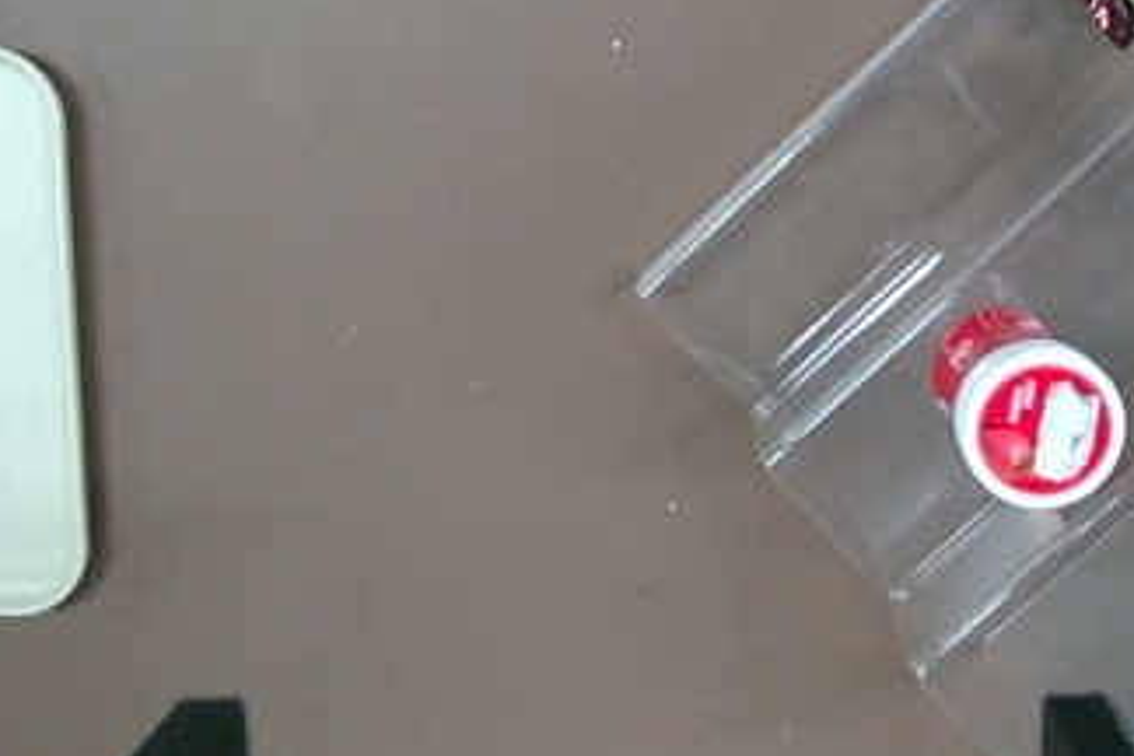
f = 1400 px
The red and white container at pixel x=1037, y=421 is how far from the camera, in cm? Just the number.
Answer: 40.6
